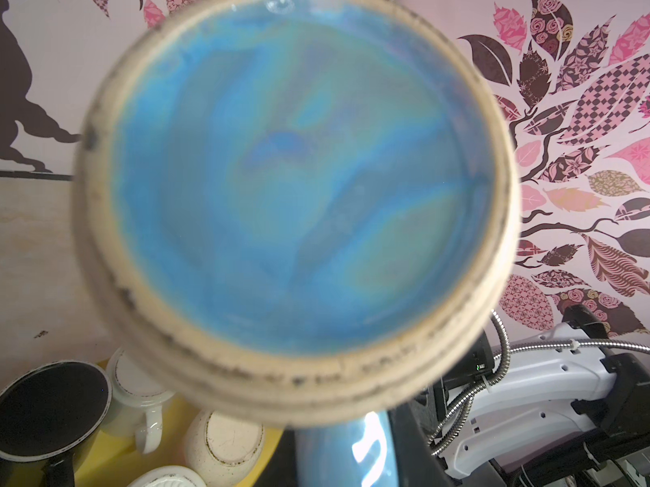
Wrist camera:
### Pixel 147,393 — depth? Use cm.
32.7cm or so.

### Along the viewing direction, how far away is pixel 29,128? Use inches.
Maybe 20.1in.

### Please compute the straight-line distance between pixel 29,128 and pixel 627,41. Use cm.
Just about 107.8cm.

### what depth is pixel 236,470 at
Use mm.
Pixel 236,470 sits about 315mm away.

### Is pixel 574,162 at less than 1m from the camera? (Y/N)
Y.

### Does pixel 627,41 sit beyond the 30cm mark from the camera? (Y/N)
Y.

